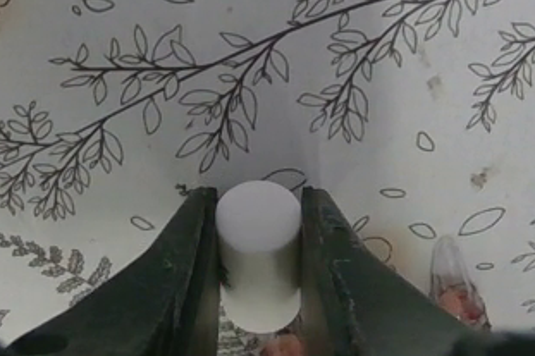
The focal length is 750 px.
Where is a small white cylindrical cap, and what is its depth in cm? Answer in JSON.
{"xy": [258, 208], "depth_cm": 13.1}
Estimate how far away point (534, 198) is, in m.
0.159
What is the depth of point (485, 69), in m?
0.146
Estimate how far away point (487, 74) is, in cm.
14.6
